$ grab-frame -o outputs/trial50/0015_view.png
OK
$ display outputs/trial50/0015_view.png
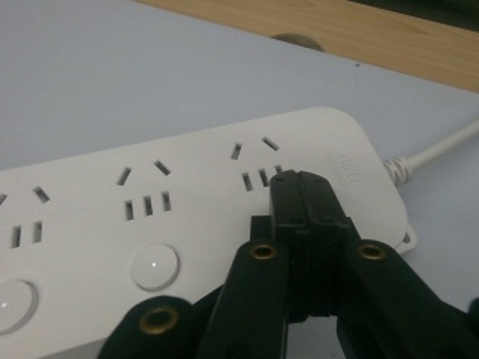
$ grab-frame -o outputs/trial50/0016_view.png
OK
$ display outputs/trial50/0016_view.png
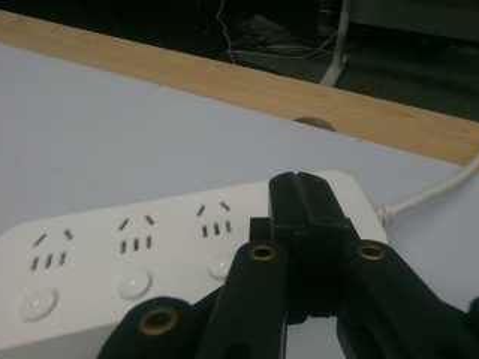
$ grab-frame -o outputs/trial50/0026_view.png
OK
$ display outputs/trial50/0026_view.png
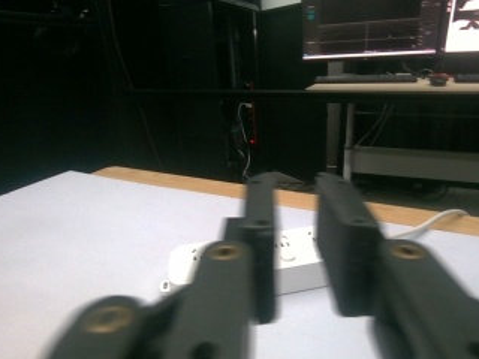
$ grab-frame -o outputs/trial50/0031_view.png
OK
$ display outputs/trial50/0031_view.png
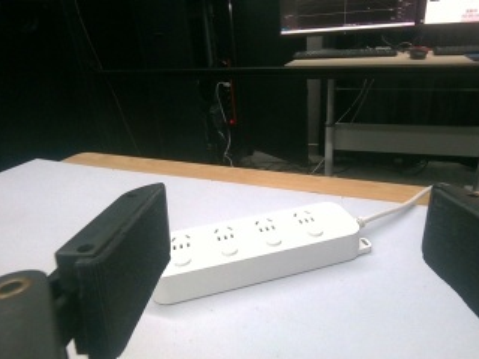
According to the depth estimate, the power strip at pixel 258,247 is 11.6in from the camera.
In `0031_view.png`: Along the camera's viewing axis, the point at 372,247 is 13.0in out.
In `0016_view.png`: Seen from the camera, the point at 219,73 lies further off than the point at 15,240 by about 8.1in.
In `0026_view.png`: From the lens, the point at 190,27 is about 65.5in away.
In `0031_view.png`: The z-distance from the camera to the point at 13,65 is 41.6in.
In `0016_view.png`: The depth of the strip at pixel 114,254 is 6.6in.
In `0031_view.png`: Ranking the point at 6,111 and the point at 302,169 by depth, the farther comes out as the point at 302,169.
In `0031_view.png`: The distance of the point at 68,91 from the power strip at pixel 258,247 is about 49.0in.
